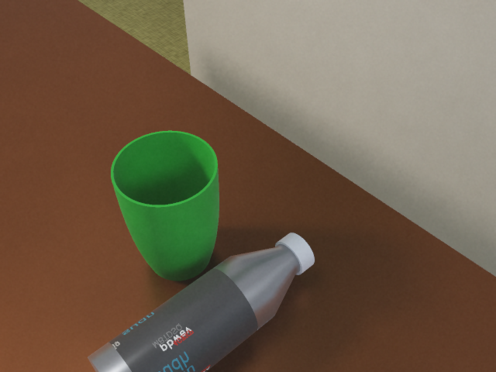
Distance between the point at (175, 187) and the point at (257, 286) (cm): 11.4
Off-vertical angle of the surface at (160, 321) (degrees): 75
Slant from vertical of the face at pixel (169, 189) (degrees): 6
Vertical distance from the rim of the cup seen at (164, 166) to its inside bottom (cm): 10.2
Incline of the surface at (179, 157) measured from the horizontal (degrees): 89
